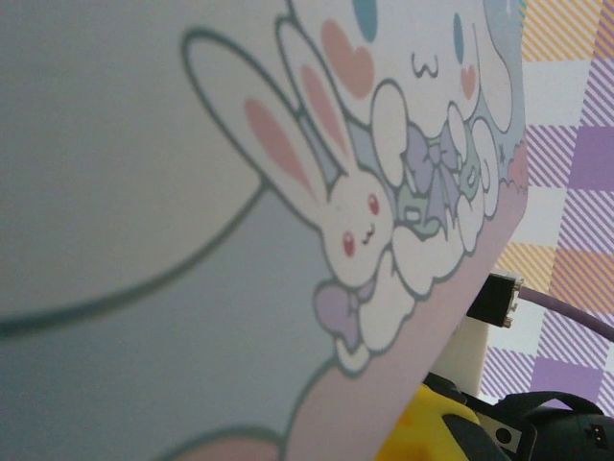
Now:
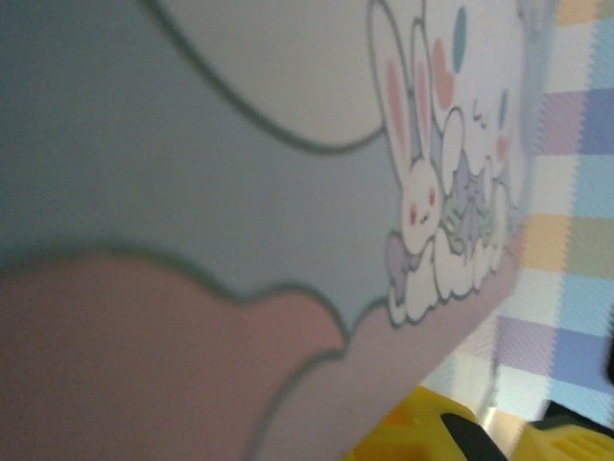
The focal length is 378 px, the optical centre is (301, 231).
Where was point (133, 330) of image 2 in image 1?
out of view
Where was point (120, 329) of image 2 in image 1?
out of view
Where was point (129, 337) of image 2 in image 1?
out of view
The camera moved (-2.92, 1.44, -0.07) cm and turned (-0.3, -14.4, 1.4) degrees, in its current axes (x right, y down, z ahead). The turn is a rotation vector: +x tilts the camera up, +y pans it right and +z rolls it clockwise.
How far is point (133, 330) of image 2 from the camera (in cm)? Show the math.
Same point in image 1: out of view, so can't triangulate
Estimated depth ≈ 2.7 cm
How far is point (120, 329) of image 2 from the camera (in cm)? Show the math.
Same point in image 1: out of view, so can't triangulate
Estimated depth ≈ 2.7 cm
